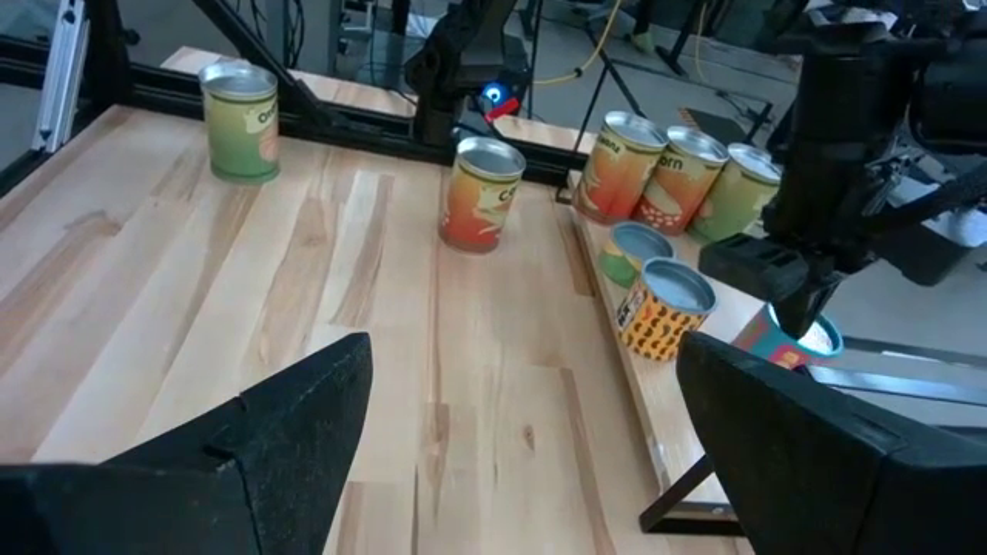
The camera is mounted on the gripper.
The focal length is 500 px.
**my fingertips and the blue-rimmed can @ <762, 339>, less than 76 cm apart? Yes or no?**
Yes

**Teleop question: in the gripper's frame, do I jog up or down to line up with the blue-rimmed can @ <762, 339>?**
Down

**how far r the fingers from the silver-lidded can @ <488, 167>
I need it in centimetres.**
37.5 cm

